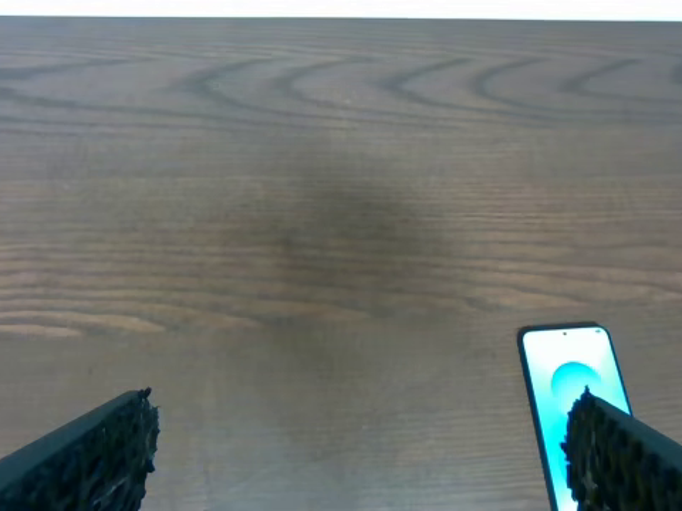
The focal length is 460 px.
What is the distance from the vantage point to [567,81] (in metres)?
0.490

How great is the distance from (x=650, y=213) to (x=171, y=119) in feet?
1.531

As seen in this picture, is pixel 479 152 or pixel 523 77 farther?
pixel 523 77

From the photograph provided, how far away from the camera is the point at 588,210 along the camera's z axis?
1.380 ft

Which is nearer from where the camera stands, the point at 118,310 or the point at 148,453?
the point at 148,453

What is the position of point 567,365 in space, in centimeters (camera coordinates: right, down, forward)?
(17.8, 8.6, 35.2)

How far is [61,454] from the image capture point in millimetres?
69

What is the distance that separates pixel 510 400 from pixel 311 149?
0.280 m

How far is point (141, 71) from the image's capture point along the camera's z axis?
0.474 m

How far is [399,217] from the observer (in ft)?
1.351

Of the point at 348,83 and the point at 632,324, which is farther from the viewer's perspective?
the point at 348,83

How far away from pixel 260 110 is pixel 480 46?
25.8 centimetres

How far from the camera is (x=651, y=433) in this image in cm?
7.2

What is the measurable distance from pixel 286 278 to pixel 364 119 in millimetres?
184

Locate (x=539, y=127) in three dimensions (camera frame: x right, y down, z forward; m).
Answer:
(0.204, -0.132, 0.462)

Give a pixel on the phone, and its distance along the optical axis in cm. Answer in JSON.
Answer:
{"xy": [567, 372], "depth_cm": 34.9}

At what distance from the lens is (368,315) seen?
14.65 inches

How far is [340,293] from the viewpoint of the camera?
38.0cm
